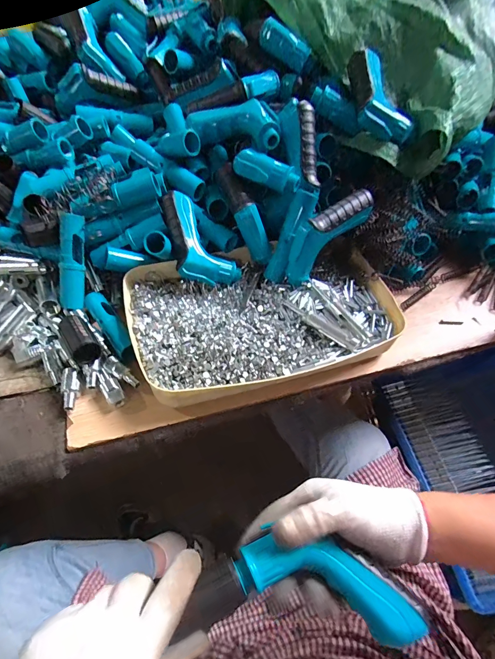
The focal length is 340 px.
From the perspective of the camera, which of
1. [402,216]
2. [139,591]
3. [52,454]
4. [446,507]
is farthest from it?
[402,216]

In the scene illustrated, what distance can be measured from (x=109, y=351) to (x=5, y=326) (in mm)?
138

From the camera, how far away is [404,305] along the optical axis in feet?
1.718

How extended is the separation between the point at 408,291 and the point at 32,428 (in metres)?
0.545

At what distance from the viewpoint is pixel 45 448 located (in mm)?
355

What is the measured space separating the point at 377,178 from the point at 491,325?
267mm

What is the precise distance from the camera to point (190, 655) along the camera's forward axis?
0.209 meters

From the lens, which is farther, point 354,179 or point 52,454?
point 354,179

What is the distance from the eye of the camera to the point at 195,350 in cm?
38.6

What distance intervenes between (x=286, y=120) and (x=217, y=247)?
0.595ft

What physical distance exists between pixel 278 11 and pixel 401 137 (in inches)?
10.29

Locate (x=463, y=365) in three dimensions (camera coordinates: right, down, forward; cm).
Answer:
(48.4, 9.0, 76.4)

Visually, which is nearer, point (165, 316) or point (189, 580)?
point (189, 580)

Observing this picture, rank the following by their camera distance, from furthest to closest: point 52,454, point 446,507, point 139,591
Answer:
point 52,454
point 446,507
point 139,591

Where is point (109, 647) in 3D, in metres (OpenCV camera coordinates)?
(-0.081, 0.188, 0.172)

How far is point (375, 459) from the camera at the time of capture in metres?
0.506

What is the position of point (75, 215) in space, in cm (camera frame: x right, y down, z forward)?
(-22.1, -14.0, 44.7)

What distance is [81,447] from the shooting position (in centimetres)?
35.2

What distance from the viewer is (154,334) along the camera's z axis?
0.408 m

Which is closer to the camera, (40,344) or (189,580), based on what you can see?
(189,580)

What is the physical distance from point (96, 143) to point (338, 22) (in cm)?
40.0

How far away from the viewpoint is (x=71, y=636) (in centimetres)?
17.5

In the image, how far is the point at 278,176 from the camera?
1.495 feet
